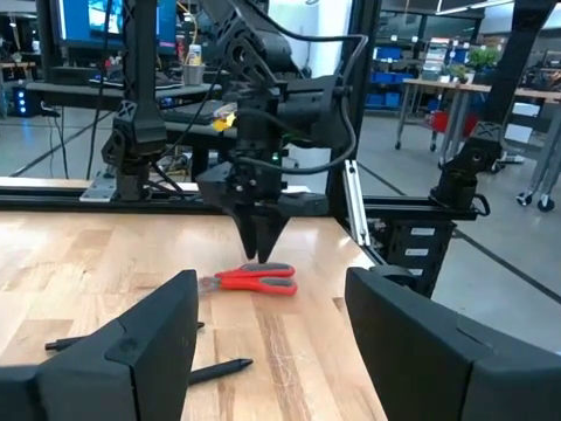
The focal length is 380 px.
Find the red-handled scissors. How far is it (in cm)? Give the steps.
Location: (263, 278)
Endpoints: (216, 274), (293, 280)
Size in pixels = sqrt((293 - 216)^2 + (280 - 274)^2) = 77 px
Real size ≈ 9.3 cm
Depth = focal length * real size / size in pixels = 380 * 9.3 / 77 = 45.9 cm
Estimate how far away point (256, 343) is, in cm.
36.5
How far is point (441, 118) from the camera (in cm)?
468.8
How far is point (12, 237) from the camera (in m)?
0.534
